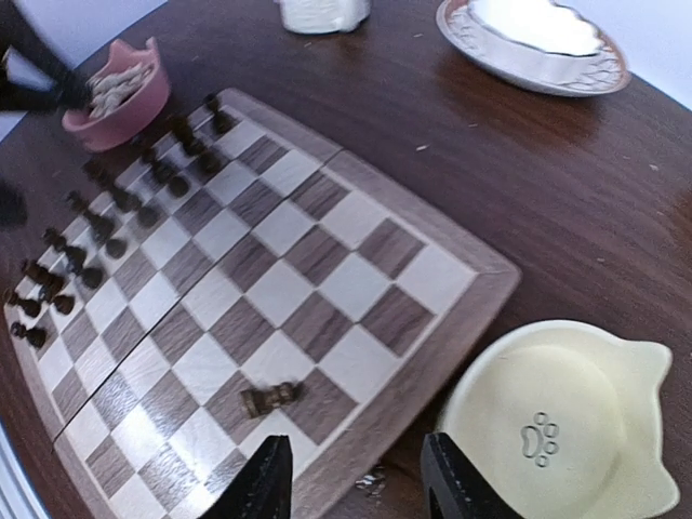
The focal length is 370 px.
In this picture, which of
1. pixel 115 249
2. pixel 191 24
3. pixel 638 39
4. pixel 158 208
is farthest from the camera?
pixel 191 24

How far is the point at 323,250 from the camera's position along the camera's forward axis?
0.697 ft

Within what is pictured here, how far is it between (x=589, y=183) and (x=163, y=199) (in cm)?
33.0

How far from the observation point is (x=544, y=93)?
29.9 centimetres

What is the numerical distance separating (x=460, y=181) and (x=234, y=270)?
16.9cm

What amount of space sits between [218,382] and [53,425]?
0.136 metres

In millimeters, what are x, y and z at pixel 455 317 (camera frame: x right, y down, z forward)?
(55, 32, 188)

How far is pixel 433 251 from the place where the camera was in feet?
0.678

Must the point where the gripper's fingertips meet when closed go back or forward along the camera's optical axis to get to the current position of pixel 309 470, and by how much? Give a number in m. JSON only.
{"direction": "forward", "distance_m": 0.067}

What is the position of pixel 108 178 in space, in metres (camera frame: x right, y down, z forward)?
(-0.171, -0.055, 0.216)

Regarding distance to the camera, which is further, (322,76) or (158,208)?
(322,76)

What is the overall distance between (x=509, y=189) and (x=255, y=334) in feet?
0.660

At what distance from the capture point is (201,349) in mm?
191

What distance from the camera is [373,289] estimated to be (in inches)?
7.85

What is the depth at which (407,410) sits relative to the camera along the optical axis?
0.170m

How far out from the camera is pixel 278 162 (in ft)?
0.808

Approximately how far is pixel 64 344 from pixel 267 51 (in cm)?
35.1

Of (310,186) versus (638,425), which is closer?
(638,425)

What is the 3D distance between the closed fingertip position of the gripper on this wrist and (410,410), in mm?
85

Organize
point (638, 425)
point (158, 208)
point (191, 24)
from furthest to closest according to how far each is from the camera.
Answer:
point (191, 24) > point (158, 208) > point (638, 425)

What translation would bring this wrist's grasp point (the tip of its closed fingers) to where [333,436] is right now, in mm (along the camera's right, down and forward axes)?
(-11, 34, 74)

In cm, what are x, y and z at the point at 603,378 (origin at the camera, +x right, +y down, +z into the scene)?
(14.9, 7.2, 17.3)

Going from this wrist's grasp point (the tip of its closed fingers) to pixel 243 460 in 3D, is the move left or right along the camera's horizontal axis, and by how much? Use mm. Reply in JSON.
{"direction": "left", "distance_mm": 57}

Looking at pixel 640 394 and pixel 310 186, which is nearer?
pixel 640 394

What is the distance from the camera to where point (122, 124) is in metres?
0.301

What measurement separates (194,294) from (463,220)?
0.181 m

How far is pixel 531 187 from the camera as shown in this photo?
25.1 centimetres
